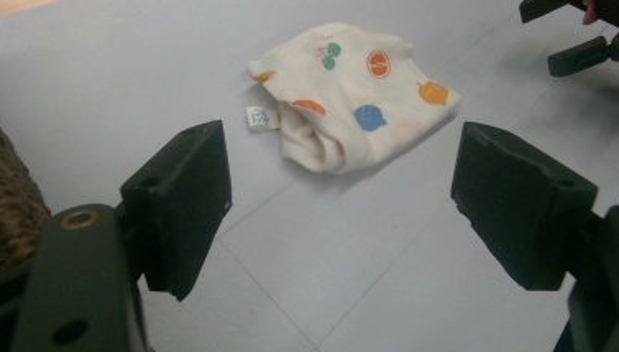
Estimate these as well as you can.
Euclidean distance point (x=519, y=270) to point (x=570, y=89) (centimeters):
39
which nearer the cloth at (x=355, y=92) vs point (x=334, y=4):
cloth at (x=355, y=92)
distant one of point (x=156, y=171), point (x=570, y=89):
point (x=570, y=89)
